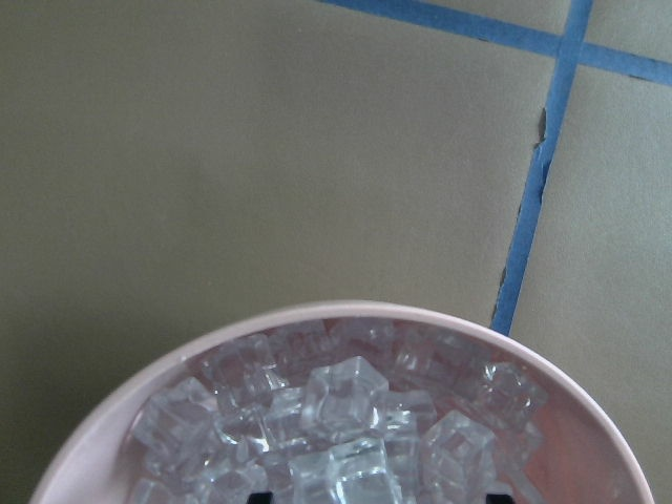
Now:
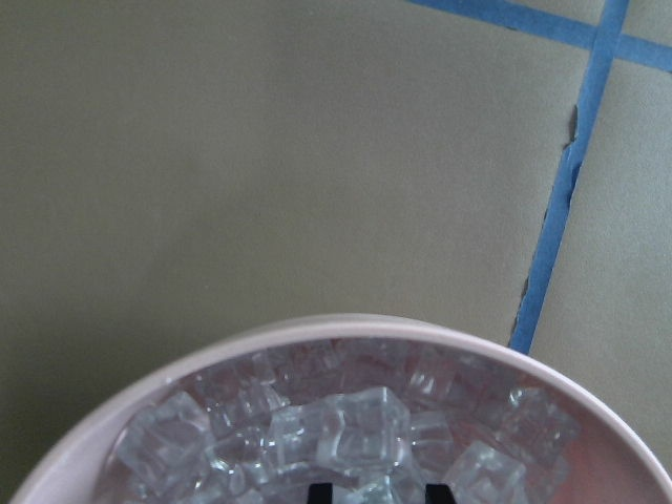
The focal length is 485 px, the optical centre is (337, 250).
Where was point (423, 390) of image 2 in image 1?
[407, 367]
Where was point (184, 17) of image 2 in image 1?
[184, 36]
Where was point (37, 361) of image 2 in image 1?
[55, 355]
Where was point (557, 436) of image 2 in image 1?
[527, 404]
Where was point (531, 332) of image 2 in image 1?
[510, 317]
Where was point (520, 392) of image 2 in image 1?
[494, 366]
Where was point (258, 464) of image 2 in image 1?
[262, 439]
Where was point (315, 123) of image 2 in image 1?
[306, 130]
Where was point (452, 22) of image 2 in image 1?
[428, 35]
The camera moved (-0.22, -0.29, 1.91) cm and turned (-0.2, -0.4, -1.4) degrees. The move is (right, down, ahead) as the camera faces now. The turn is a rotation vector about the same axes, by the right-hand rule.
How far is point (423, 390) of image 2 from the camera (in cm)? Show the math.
In image 1: (407, 367)
Lens distortion: small
Corrected for the turn = (407, 367) rotated by (0.2, 0.4, 1.4) degrees = (408, 367)
Parallax in y = 367 − 390 = -23 px
Pixels from centre = 367 − 250 = 117 px
Depth = (focal length × move down − pixels from centre × move ahead) / parallax = (485 × (-0.29) − 117 × 1.91) / (-23) = (-140.65 − 223.47) / (-23) = -364.12 / (-23) = 15.8 cm
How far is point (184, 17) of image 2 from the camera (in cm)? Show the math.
In image 1: (184, 36)
Lens distortion: small
Corrected for the turn = (184, 36) rotated by (0.2, 0.4, 1.4) degrees = (193, 31)
Parallax in y = 31 − 17 = 14 px
Pixels from centre = 31 − 250 = -219 px
Depth = (focal length × move down − pixels from centre × move ahead) / parallax = (485 × (-0.29) − (-219) × 1.91) / 14 = (-140.65 − (-418.29)) / 14 = 277.64 / 14 = 19.8 cm
